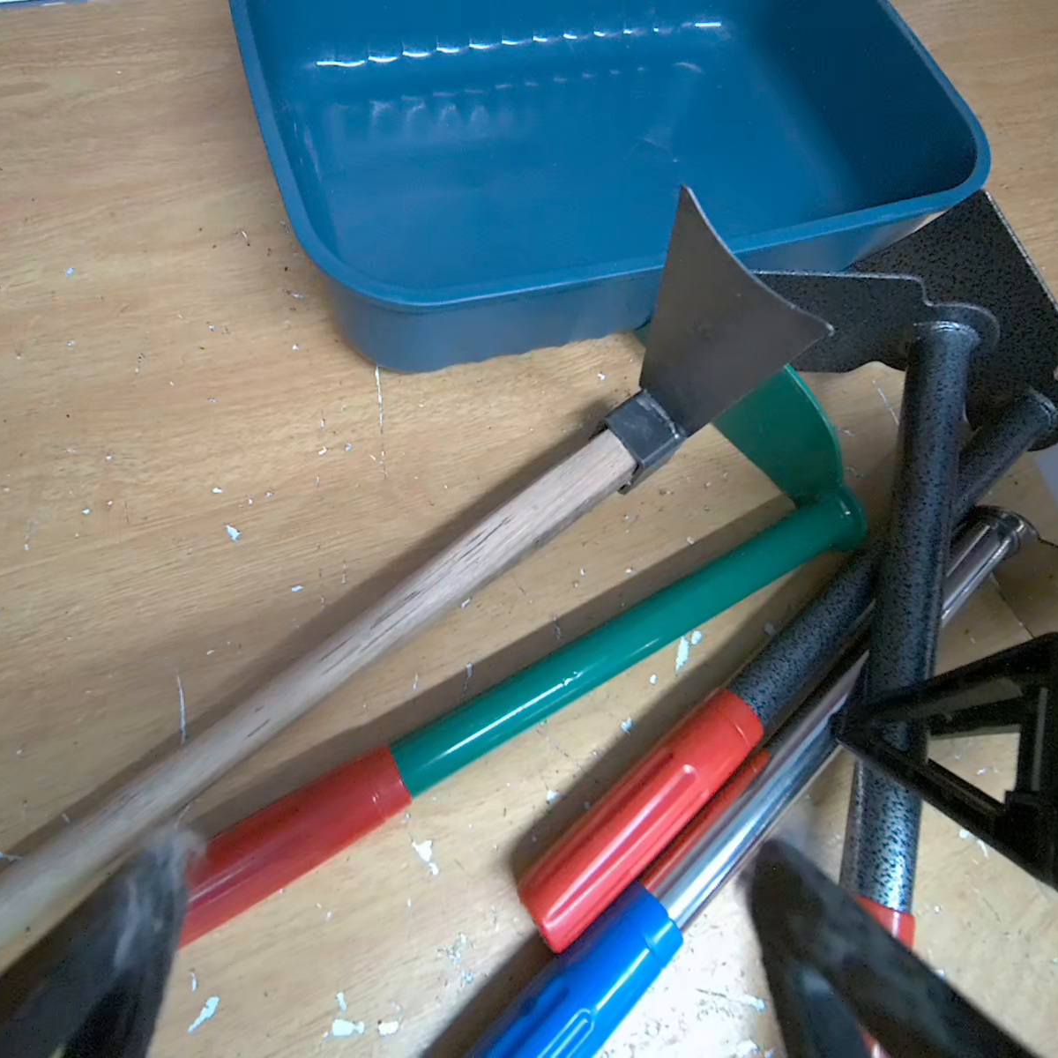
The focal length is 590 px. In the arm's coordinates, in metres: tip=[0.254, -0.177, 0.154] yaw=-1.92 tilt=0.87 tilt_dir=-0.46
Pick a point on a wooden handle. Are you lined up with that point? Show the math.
Wooden handle: at (318, 667)
Where the gripper would land, going straight down: (398, 826)
Error right in the picture ~ -0.033 m
Error up in the picture ~ 0.054 m
Picture right, in the arm's axes = (cos(yaw), sin(yaw)) = (cos(-1.92), sin(-1.92)) = (-0.342, -0.940)
Picture up, in the arm's axes = (-sin(yaw), cos(yaw)) = (0.940, -0.342)
Move = error right * picture right + error up * picture up = -0.033 * (-0.342, -0.940) + 0.054 * (0.940, -0.342) = (0.062, 0.013) m
Goal = tip + move = (0.254, -0.177) + (0.062, 0.013) = (0.316, -0.164) m
Length of the move = sqrt(0.062**2 + 0.013**2) = 0.063 m
Lined up (within 0.02 m)? 0.063 >= 0.02, so no
